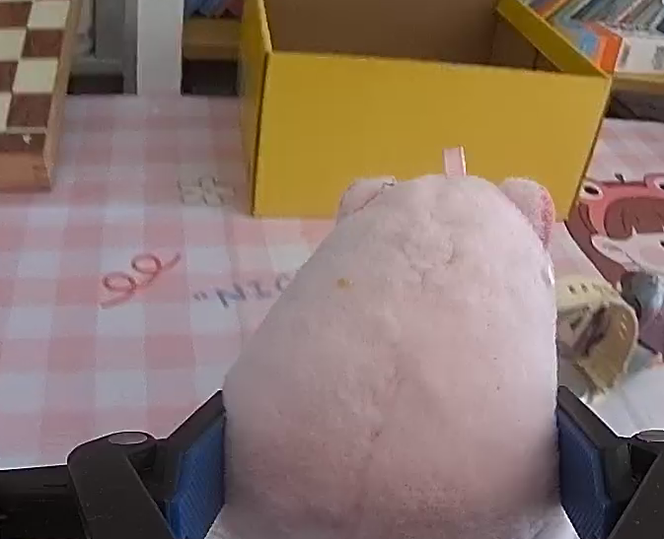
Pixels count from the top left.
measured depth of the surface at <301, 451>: 12 centimetres
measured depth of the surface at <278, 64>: 43 centimetres
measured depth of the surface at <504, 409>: 12 centimetres
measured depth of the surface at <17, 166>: 46 centimetres
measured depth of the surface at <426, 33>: 64 centimetres
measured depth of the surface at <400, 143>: 47 centimetres
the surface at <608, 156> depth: 65 centimetres
